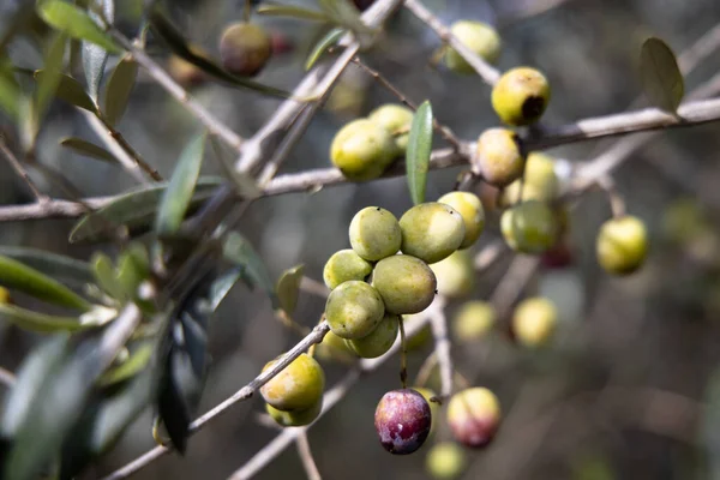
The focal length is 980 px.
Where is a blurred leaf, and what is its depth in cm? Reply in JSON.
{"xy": [133, 210], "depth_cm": 29.3}
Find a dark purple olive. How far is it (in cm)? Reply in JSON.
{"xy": [402, 421], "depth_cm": 27.1}
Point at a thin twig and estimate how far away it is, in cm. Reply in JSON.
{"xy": [178, 91], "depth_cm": 33.5}
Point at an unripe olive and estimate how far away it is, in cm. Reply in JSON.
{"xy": [431, 231], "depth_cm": 26.7}
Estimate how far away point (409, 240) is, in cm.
27.2
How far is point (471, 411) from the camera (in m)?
0.349
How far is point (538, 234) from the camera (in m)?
0.333
